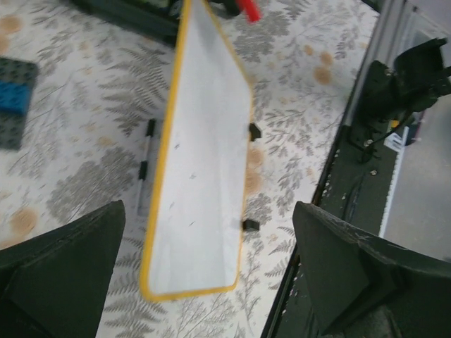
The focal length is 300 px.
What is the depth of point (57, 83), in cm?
42.5
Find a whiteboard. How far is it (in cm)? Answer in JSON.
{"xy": [192, 242], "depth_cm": 29.3}
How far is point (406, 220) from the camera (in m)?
0.530
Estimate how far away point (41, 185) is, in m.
0.388
